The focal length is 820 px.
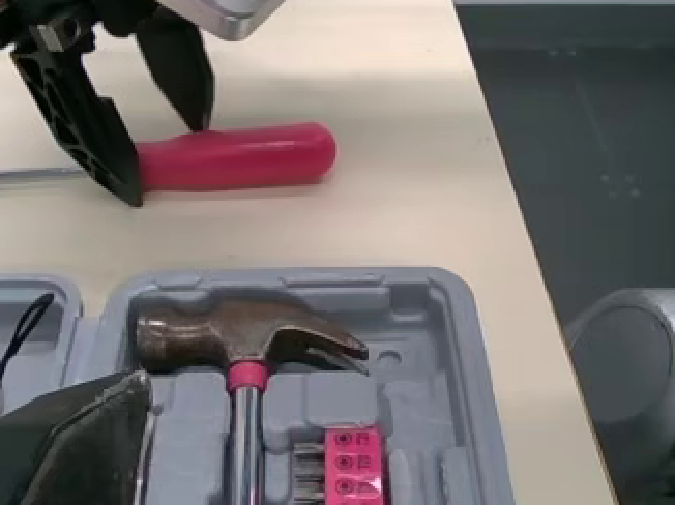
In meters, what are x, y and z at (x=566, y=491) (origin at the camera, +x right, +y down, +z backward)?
(0.069, 0.072, -0.238)

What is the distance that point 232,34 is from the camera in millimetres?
252

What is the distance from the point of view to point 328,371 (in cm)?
26.0

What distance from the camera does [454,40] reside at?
0.428 meters

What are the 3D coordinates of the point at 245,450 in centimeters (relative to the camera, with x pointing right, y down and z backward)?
(-2.6, 5.6, -22.7)

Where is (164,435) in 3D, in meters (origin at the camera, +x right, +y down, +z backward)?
(-0.049, 0.052, -0.230)

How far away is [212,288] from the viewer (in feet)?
0.878

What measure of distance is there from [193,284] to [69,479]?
0.640ft

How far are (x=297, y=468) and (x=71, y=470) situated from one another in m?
0.160

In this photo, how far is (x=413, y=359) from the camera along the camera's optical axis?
0.266m

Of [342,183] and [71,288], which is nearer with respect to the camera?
[71,288]

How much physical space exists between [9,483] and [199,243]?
253 millimetres

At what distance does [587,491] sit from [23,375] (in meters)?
0.172

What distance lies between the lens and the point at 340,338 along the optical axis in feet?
0.821

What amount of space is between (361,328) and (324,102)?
148mm

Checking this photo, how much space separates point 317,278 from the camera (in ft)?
0.881

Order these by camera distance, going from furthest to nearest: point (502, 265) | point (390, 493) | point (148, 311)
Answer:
point (502, 265) > point (148, 311) > point (390, 493)

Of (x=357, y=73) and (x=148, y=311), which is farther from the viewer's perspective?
(x=357, y=73)

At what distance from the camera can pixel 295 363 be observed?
262 millimetres

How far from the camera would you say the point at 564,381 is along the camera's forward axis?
268 millimetres

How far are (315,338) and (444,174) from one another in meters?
0.124

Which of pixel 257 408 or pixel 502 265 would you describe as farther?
pixel 502 265

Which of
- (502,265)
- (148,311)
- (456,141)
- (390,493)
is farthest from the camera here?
(456,141)
